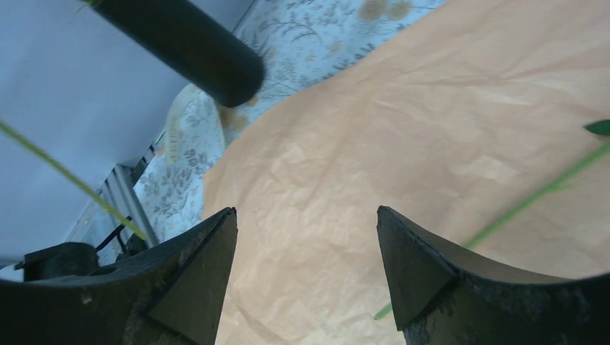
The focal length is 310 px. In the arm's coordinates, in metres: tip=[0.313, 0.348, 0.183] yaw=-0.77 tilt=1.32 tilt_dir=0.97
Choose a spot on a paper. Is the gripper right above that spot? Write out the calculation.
Paper: at (439, 131)
Where the gripper would land: (408, 257)
Gap right in the image ≈ 0.044 m
Gap up in the image ≈ 0.115 m
Image right, in the arm's axes = (cos(yaw), sin(yaw)) = (cos(-0.77), sin(-0.77)) = (0.718, -0.696)
Image up, in the arm's axes = (-sin(yaw), cos(yaw)) = (0.696, 0.718)
Move = gap right × image right + gap up × image up = 0.044 × (0.718, -0.696) + 0.115 × (0.696, 0.718) = (0.112, 0.052) m
Goal = tip + move = (0.313, 0.348) + (0.112, 0.052) = (0.425, 0.400) m
Distance to move = √(0.112² + 0.052²) = 0.123 m
Lined up (within 0.02 m)? 0.123 ≥ 0.02, so no
